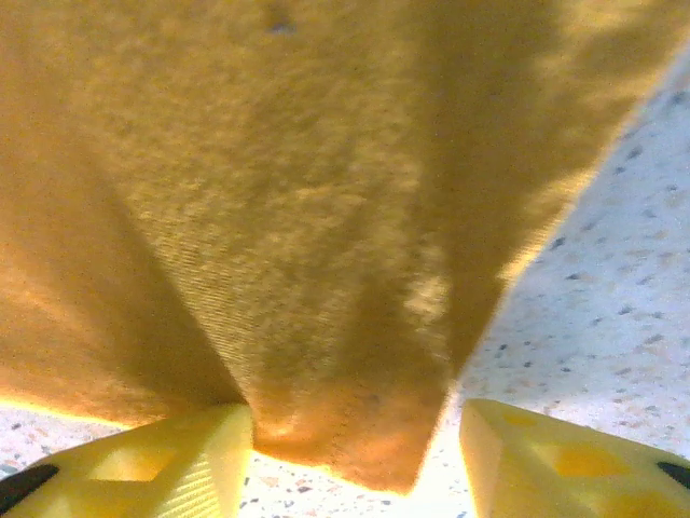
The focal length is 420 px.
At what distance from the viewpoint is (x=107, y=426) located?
0.089 meters

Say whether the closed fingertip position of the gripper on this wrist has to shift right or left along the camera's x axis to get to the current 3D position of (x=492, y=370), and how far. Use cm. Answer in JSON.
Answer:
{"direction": "right", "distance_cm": 3.0}

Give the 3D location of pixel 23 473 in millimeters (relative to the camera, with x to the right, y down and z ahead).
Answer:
(-48, 31, 62)

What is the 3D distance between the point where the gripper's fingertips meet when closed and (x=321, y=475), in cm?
2.2

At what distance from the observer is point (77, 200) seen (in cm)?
6.5

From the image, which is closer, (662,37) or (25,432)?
(662,37)

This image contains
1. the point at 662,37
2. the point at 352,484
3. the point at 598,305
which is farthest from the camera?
the point at 352,484

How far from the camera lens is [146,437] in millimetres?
72

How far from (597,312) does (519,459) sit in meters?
0.038

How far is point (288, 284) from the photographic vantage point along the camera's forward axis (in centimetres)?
7.6

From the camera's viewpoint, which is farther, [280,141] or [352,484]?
[352,484]

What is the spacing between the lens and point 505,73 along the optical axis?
6.1 cm

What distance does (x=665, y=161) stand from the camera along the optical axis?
0.070 meters

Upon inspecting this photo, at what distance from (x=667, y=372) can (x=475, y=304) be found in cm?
5.4

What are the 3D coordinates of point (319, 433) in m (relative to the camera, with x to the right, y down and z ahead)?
(-0.006, 0.039, 0.096)

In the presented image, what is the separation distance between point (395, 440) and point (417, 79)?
3.10 inches

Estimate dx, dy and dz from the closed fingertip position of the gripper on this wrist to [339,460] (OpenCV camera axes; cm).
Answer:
(-0.3, 1.3, 0.8)

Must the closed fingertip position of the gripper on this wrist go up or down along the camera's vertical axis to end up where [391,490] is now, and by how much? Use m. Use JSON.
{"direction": "down", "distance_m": 0.025}

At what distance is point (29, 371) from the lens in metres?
0.080

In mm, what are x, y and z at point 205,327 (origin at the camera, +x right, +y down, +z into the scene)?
(-26, 12, 79)

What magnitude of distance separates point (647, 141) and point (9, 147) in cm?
9.8

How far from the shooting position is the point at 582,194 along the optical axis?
0.072m

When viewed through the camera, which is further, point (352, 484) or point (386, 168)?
point (352, 484)

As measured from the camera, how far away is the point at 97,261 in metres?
0.070

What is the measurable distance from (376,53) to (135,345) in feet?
0.218

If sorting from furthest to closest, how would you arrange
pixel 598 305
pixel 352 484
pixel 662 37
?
1. pixel 352 484
2. pixel 598 305
3. pixel 662 37
